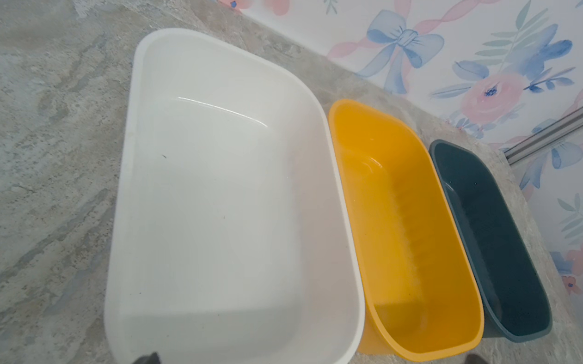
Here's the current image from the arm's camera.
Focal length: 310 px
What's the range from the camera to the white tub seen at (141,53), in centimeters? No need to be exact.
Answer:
Roughly 22 cm.
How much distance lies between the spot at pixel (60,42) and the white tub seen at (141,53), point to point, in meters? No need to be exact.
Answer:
Close to 0.10 m.
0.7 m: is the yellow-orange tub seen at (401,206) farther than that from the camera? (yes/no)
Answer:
no
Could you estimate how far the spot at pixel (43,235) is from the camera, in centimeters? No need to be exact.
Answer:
It's about 20 cm away.
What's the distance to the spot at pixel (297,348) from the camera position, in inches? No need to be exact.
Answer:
About 9 in from the camera.
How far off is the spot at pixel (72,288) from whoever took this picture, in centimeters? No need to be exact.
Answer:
Around 20 cm.
